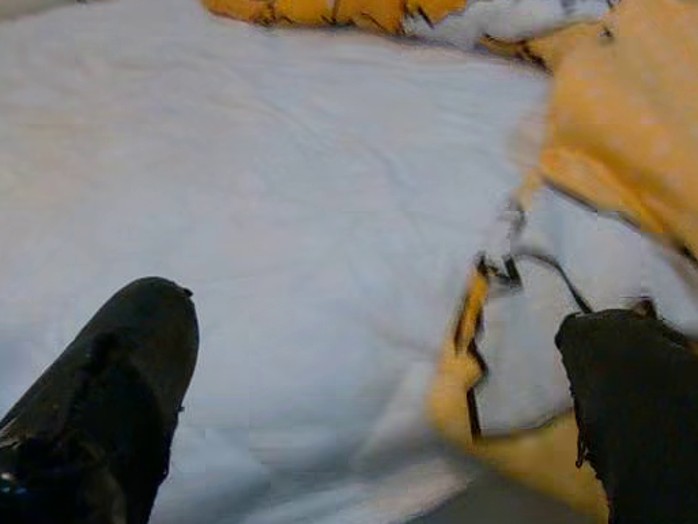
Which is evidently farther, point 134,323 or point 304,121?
point 304,121

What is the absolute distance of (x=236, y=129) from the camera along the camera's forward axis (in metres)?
0.60

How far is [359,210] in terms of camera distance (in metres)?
0.46

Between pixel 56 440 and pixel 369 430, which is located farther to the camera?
pixel 369 430

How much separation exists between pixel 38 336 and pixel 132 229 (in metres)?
0.12

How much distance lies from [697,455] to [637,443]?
12mm

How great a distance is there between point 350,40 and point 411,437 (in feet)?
1.94

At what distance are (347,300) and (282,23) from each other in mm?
622

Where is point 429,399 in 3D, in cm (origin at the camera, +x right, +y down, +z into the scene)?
(5.1, 8.7, 34.9)

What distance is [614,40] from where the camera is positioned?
496mm

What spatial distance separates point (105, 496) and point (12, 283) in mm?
448

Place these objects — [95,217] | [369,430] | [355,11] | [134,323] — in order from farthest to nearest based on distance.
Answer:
1. [355,11]
2. [95,217]
3. [369,430]
4. [134,323]

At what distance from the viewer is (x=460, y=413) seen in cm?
33.8

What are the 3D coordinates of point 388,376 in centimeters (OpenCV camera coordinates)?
(2.5, 7.4, 35.7)

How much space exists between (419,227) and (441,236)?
0.02 metres

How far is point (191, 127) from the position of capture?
24.39 inches

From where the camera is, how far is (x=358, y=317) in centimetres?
37.7

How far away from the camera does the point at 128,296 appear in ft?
0.29

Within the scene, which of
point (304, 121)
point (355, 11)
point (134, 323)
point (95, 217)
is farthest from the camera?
point (355, 11)

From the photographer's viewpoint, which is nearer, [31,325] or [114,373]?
[114,373]

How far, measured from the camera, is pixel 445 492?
364 mm

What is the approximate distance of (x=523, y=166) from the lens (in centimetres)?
46.8

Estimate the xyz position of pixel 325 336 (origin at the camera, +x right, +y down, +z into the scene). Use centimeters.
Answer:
(-1.6, 5.0, 37.0)
